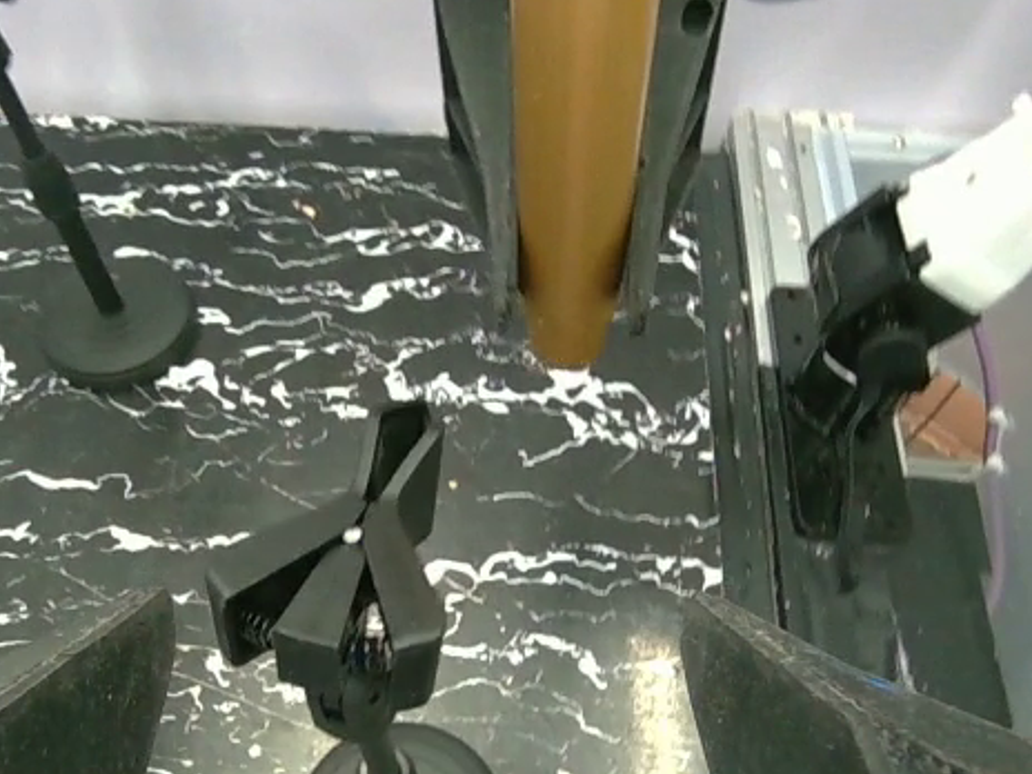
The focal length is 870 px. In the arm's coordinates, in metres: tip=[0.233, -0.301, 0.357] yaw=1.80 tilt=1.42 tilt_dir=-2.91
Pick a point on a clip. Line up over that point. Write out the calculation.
Clip: at (354, 601)
Going straight down, the gripper lands at: (429, 673)
Error right in the picture ≈ -0.015 m
Error up in the picture ≈ 0.015 m
Picture right, in the arm's axes = (cos(yaw), sin(yaw)) = (cos(1.80), sin(1.80)) = (-0.227, 0.974)
Picture up, in the arm's axes = (-sin(yaw), cos(yaw)) = (-0.974, -0.227)
Move = error right · picture right + error up · picture up = -0.015 · (-0.227, 0.974) + 0.015 · (-0.974, -0.227) = (-0.011, -0.018) m
New position = tip + move = (0.233, -0.301) + (-0.011, -0.018) = (0.222, -0.319) m
Length of the move = √((-0.011)² + (-0.018)²) = 0.021 m
Lined up before the move (within 0.02 m)? 0.021 ≥ 0.02, so no
